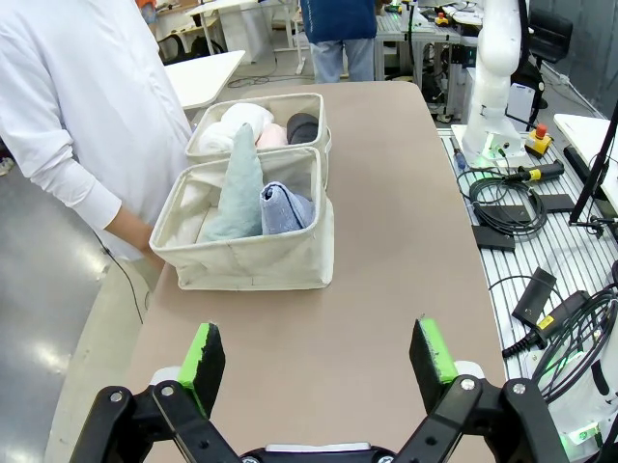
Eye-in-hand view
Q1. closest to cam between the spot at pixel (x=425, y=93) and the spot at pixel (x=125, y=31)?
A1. the spot at pixel (x=125, y=31)

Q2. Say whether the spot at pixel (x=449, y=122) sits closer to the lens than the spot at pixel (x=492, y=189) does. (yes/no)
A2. no

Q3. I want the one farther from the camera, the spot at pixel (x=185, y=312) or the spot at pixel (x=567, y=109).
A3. the spot at pixel (x=567, y=109)

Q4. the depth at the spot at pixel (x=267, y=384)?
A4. 47.6 cm

